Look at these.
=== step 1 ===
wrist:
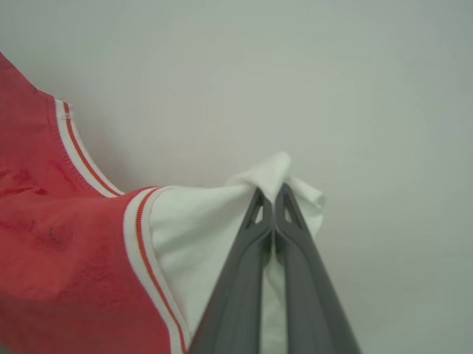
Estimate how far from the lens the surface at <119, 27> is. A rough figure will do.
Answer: ~275 mm.
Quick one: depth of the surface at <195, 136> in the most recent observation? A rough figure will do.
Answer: ~285 mm.
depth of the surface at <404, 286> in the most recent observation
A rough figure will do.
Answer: ~264 mm.
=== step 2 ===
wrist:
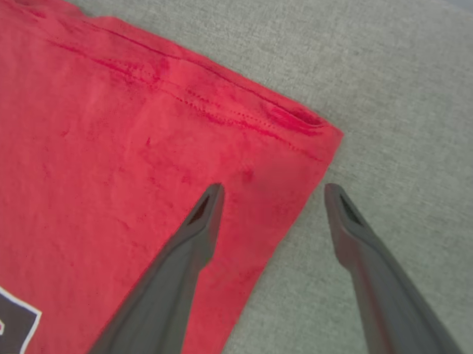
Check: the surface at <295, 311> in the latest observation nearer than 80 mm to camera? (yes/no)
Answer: No.
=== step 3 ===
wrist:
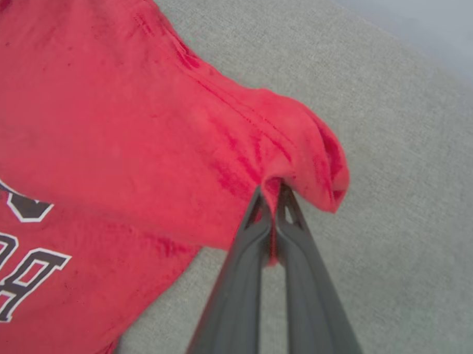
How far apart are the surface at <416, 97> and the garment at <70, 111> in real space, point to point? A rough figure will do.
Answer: ~285 mm.
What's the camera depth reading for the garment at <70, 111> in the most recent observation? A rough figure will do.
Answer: ~205 mm.
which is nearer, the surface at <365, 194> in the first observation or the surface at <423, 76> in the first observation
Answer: The surface at <423, 76> in the first observation.
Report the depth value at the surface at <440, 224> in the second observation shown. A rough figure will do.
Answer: ~112 mm.
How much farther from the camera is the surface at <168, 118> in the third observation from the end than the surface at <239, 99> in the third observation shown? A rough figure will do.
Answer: 105 mm.
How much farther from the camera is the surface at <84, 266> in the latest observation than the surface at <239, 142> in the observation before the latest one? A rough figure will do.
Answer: 64 mm.
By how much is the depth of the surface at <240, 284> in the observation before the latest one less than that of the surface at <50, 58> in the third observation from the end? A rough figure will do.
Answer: 185 mm.
